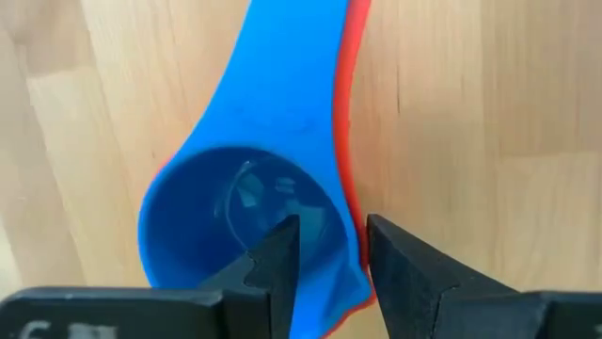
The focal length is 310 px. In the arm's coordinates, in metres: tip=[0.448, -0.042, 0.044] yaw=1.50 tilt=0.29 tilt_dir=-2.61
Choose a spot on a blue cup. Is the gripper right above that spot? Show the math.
Blue cup: pixel (235, 202)
Spot straight below the gripper: (337, 207)
Error right in the image: about -0.048 m
Error up in the image: about 0.001 m
Image right, in the arm's axes = (cos(yaw), sin(yaw)) = (cos(1.50), sin(1.50)) = (0.071, 0.997)
Image up, in the arm's axes = (-sin(yaw), cos(yaw)) = (-0.997, 0.071)
Move = error right * image right + error up * image up = -0.048 * (0.071, 0.997) + 0.001 * (-0.997, 0.071) = (-0.004, -0.048) m
Goal = tip + move = (0.448, -0.042) + (-0.004, -0.048) = (0.444, -0.090) m
Length of the move = sqrt((-0.004)^2 + (-0.048)^2) = 0.048 m
Lined up (within 0.02 m)? 0.048 >= 0.02, so no
